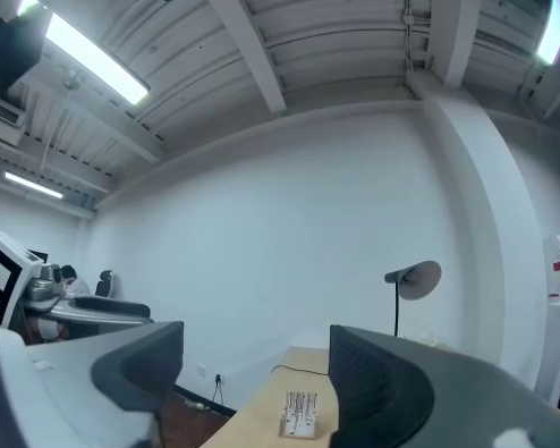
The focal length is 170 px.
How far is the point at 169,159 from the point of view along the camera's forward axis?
6.294 ft

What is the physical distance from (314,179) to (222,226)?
84.0 cm

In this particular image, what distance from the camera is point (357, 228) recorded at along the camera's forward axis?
1101 mm

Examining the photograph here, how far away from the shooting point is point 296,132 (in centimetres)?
150.7

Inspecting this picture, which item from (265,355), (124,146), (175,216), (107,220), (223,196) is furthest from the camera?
(107,220)

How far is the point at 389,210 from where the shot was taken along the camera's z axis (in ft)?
3.524

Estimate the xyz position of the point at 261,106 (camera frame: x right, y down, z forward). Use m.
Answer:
(-0.159, -1.232, 1.633)

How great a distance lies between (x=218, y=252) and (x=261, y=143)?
109.6 cm

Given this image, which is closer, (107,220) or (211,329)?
(211,329)

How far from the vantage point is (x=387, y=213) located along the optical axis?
42.21 inches

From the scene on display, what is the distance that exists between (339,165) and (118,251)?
10.294 ft

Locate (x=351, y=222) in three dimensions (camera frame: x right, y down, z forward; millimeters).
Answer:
(475, -12, 1124)

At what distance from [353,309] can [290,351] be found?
45.4 centimetres

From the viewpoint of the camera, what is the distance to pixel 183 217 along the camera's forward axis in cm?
163.4

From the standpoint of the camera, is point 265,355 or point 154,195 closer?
point 265,355

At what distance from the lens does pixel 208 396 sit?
964 mm

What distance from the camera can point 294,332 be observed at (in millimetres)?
998

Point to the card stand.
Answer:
[299, 413]
